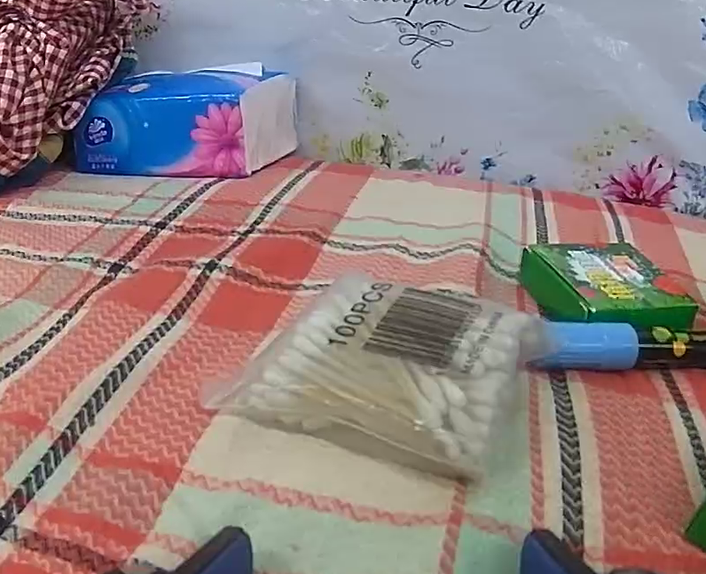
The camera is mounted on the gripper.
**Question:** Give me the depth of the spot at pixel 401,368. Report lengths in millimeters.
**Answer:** 187 mm, roughly.

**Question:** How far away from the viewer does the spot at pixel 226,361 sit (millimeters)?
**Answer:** Roughly 226 mm from the viewpoint.

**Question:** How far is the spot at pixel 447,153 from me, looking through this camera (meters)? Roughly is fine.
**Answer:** The camera is 0.47 m from the spot at pixel 447,153.

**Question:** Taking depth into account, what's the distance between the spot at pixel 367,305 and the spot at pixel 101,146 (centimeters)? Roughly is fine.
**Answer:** 29 cm or so.

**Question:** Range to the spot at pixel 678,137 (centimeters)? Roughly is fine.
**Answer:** Depth: 43 cm.

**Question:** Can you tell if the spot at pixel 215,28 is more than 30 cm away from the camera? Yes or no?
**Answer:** yes

